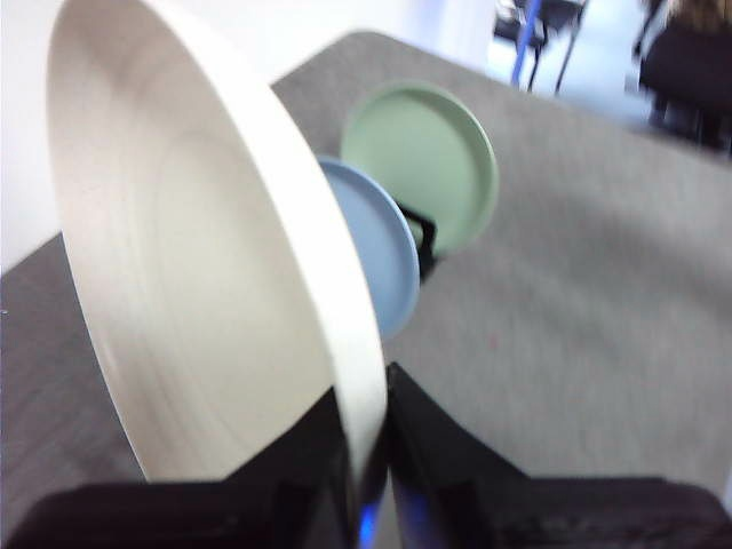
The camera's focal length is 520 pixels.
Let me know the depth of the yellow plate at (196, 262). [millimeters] 173 millimeters
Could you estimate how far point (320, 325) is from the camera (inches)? 3.5 inches
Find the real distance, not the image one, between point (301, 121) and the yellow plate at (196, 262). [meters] 0.677 meters
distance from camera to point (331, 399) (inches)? 4.2 inches
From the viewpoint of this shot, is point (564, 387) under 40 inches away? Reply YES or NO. YES
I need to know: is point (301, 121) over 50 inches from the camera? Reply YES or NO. NO
